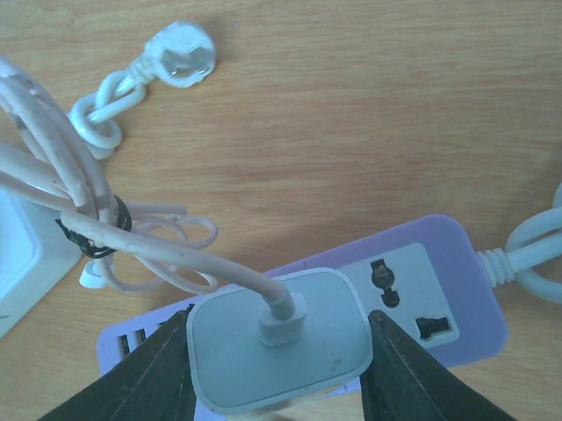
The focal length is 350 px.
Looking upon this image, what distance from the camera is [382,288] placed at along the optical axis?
118mm

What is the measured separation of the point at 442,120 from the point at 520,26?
0.164 ft

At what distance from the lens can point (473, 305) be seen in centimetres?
11.0

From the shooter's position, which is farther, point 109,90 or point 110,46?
point 110,46

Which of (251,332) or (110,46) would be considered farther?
(110,46)

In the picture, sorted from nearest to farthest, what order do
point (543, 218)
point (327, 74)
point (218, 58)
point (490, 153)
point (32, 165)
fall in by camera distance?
point (32, 165), point (543, 218), point (490, 153), point (327, 74), point (218, 58)

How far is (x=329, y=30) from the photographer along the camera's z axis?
17.2 cm

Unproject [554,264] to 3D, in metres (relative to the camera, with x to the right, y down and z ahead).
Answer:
(0.105, 0.021, 0.130)

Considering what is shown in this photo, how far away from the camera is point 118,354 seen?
0.144 meters

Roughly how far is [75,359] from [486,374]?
0.664 feet

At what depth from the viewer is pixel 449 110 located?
0.149 meters

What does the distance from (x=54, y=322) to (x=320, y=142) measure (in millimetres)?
183

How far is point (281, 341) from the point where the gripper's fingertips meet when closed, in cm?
1.5

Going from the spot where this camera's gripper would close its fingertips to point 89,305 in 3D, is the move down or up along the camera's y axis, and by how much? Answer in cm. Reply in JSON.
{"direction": "down", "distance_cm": 2.1}

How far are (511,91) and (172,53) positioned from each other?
156 millimetres

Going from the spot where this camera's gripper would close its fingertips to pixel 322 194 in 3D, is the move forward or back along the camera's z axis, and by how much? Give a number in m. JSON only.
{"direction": "forward", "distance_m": 0.065}

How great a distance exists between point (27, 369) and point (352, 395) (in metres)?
0.187

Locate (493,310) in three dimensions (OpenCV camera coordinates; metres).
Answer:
(0.068, 0.032, 0.108)

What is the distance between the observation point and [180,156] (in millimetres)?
188

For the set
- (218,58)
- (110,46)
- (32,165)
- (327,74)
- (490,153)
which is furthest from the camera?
(110,46)

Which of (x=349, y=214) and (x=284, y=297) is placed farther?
(x=349, y=214)

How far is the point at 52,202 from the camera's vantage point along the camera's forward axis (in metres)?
0.075

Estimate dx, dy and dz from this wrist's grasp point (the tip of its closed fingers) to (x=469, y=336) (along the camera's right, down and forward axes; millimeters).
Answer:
(60, 7, 14)

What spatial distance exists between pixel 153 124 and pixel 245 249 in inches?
3.63

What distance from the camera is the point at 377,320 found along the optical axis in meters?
0.084

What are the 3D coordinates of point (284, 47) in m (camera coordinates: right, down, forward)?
(0.003, -0.083, 0.178)

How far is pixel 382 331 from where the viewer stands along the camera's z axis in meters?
0.078
